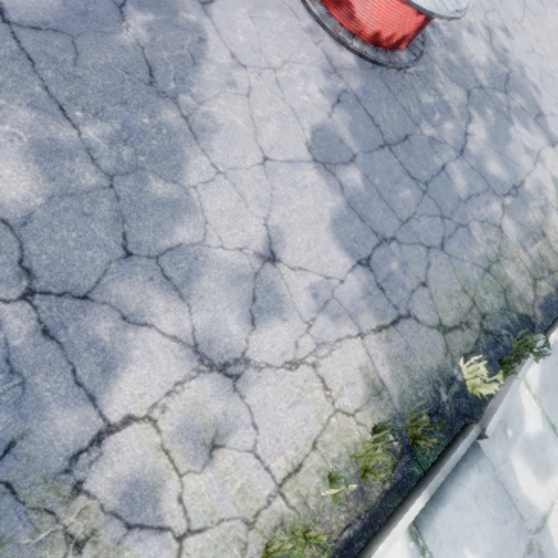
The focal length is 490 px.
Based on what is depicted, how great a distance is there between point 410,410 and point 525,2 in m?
8.78

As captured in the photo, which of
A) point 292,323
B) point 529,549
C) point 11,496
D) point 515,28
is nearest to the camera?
point 11,496

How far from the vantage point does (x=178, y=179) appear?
373 cm

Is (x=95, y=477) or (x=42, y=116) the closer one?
(x=95, y=477)

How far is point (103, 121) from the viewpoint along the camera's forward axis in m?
3.62

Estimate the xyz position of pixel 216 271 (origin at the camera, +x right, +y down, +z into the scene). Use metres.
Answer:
(-0.42, -0.07, 3.61)

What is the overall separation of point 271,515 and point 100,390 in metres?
1.29

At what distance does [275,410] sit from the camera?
3.46 metres

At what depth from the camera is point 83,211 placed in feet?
11.0

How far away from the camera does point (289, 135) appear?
4397 mm

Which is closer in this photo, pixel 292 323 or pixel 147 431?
pixel 147 431

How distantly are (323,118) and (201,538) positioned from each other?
3.57m

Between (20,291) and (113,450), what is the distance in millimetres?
1038

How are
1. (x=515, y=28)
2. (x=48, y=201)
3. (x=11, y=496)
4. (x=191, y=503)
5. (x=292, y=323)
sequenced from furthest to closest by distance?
(x=515, y=28)
(x=292, y=323)
(x=48, y=201)
(x=191, y=503)
(x=11, y=496)

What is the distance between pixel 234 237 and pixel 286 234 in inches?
18.1

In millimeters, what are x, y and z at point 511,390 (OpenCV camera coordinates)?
(2152, 1019, 4367)

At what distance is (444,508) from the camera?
373 cm

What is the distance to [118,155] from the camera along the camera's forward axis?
358 cm

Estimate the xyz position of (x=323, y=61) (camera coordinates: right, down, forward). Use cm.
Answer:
(48, -232, 499)

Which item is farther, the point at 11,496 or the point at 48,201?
the point at 48,201

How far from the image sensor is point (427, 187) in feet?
16.6

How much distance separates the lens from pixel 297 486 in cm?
336

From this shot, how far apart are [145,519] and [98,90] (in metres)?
2.84
